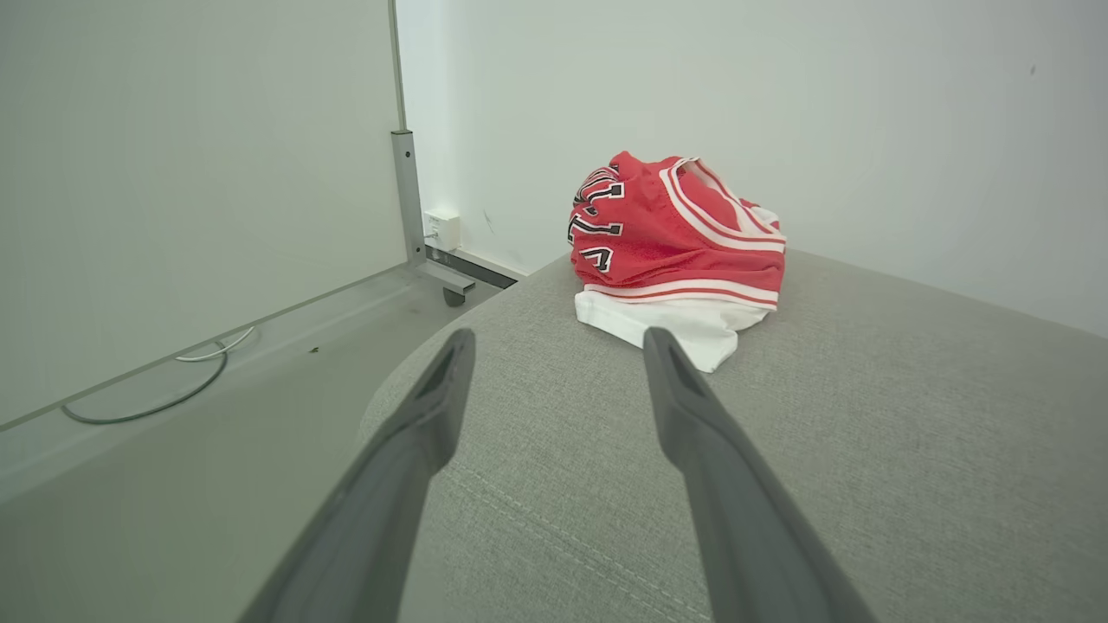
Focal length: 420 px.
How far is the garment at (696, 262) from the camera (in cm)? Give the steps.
Actual span ≈ 18.0 cm
Opposite edges: (571, 214), (777, 294)
Span in the image = sqrt((777 - 571)^2 + (294 - 214)^2) = 221 px
Depth = focal length * actual span / span in the image = 420 * 18.0 / 221 = 34.2 cm
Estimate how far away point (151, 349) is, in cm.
63.5
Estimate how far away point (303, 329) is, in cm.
94.6
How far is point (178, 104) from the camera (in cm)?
56.9
